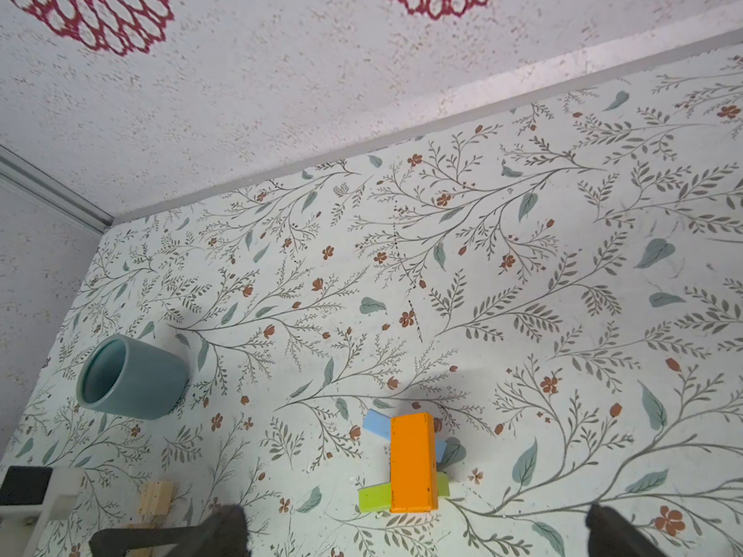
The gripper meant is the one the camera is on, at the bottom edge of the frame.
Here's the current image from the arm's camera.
[request] How far across, left or right, is the green block located at <372, 498> from the jaws in meters?
[reply] left by 0.030
[request] What's the spacing between the jaw tips and the blue block located at <378, 423> in meters?
[reply] 0.194
[request] With 0.06 m more along my pointing direction, would I still be short of the green block located at <372, 498>? Return a boolean.
[reply] true
